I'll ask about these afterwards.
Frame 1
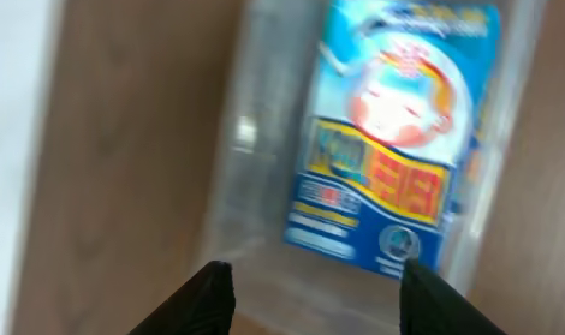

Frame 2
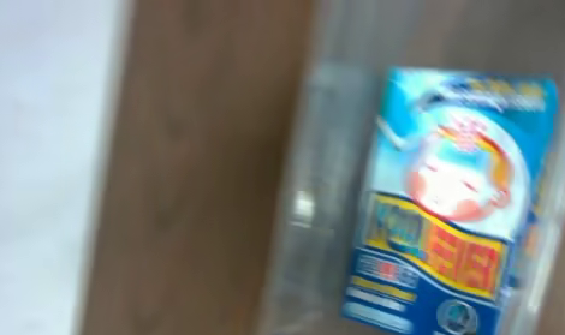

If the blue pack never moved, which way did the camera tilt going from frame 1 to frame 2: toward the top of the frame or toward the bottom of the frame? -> toward the top of the frame
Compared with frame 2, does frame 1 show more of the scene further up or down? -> down
